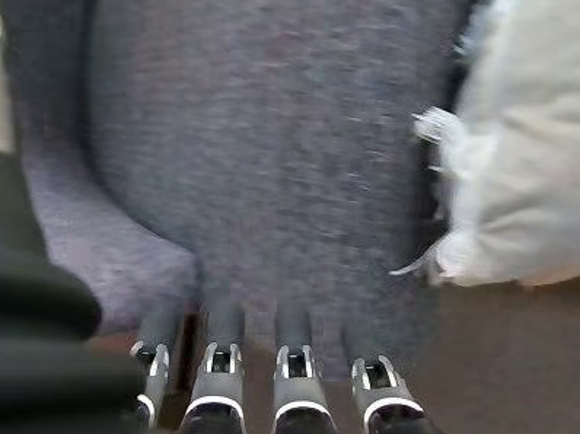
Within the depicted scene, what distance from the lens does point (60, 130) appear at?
60.0 centimetres

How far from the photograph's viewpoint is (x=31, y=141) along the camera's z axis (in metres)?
0.563

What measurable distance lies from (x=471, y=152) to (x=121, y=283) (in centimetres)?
30.4

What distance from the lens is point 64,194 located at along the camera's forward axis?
0.491 m

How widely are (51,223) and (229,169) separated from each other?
0.198 m

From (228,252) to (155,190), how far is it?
13.5 centimetres

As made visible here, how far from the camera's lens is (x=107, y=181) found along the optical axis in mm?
553

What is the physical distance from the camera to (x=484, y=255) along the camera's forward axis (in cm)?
30.4

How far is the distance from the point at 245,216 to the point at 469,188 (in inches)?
7.43

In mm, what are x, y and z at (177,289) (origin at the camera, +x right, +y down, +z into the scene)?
(-112, 72, 413)

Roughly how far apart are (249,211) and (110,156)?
0.266 metres

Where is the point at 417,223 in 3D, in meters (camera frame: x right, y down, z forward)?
(0.093, 0.006, 0.332)

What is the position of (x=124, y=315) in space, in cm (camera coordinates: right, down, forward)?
(-15.1, 9.0, 37.4)

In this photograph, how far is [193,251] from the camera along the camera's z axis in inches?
17.21

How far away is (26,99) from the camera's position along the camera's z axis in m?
0.591

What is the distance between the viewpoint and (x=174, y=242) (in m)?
0.449

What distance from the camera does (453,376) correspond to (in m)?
0.676

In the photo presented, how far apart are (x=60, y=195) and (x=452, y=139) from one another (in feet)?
1.368
